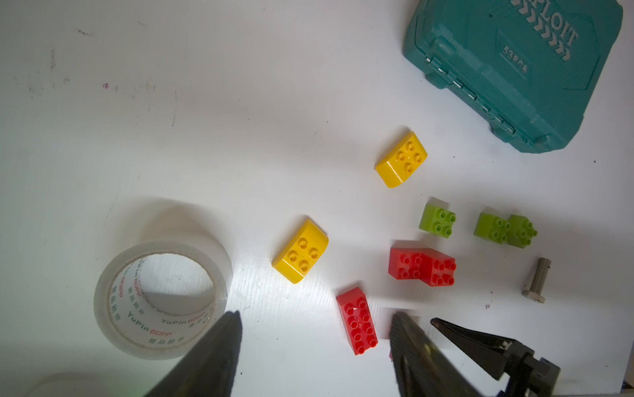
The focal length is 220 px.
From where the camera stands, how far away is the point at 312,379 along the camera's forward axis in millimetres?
269

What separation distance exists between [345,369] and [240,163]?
266 mm

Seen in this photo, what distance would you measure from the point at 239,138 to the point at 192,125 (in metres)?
0.043

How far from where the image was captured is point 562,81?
0.849 ft

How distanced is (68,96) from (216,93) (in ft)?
0.387

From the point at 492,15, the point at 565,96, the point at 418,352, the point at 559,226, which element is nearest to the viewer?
the point at 418,352

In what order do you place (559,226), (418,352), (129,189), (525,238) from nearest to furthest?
1. (418,352)
2. (129,189)
3. (525,238)
4. (559,226)

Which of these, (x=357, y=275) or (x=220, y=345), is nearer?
(x=220, y=345)

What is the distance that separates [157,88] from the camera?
0.667 ft

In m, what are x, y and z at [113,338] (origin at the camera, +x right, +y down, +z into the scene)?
(-0.155, 0.101, 0.169)

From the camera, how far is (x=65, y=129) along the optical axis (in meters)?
0.189

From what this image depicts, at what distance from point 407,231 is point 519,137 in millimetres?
181

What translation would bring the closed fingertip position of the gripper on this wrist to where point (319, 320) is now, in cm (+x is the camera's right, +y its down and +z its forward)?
(0.3, 8.6, 17.0)

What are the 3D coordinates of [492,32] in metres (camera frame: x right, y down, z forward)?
(0.182, -0.160, 0.229)

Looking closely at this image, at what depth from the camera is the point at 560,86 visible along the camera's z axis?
259 mm

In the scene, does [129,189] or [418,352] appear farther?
[129,189]

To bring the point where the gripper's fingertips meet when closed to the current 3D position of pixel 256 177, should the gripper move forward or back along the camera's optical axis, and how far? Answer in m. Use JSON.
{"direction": "forward", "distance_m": 0.137}

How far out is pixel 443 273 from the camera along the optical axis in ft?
0.861

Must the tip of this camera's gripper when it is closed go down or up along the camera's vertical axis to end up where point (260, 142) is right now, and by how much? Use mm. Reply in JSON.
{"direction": "up", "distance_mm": 105}

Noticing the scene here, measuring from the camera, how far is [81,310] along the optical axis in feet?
0.664

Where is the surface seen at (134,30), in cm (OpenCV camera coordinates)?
(-16.1, -13.9, 19.6)

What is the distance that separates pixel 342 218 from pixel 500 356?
0.204m

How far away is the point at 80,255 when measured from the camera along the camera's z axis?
0.653 ft

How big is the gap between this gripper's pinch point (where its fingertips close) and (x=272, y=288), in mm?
165

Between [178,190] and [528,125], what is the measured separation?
15.66 inches

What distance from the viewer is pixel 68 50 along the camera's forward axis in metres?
0.185

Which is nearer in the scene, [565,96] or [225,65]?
[225,65]
